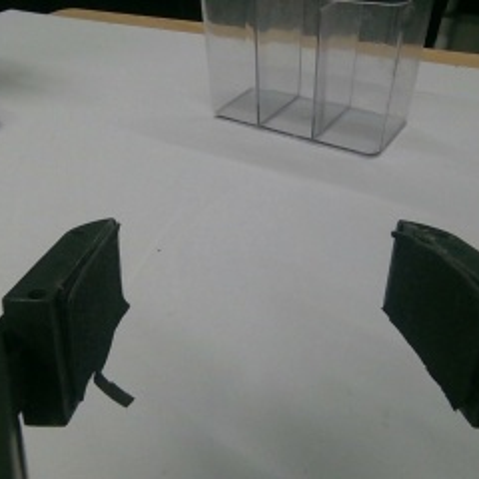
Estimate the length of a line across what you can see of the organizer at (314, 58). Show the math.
Physical size ~ 13.1 cm
Edges: (210, 76), (416, 76)
Size in the image = 416 - 210 = 206 px
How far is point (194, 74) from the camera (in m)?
0.392
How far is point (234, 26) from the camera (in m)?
0.266
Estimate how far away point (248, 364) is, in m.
0.168
